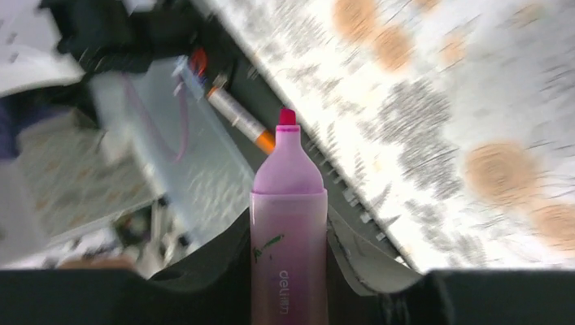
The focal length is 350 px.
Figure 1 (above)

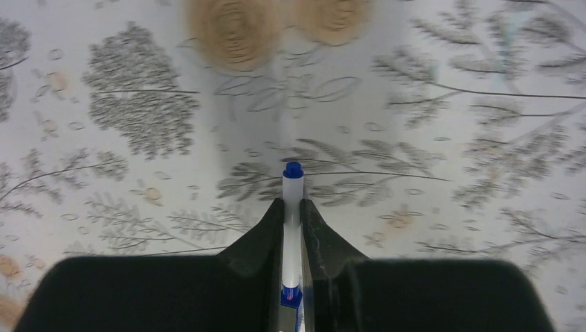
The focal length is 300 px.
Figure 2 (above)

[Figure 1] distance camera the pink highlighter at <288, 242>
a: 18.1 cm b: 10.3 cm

b: 10.3 cm

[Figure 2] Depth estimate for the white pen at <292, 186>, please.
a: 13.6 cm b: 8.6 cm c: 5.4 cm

a: 13.6 cm

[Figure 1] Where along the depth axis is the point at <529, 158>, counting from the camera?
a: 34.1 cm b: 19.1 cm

b: 19.1 cm

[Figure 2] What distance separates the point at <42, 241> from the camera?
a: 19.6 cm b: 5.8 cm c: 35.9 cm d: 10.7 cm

a: 19.6 cm

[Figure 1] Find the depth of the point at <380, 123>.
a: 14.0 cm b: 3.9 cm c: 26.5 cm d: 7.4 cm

c: 26.5 cm

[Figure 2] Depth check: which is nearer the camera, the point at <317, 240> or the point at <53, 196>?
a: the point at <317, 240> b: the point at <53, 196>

a: the point at <317, 240>

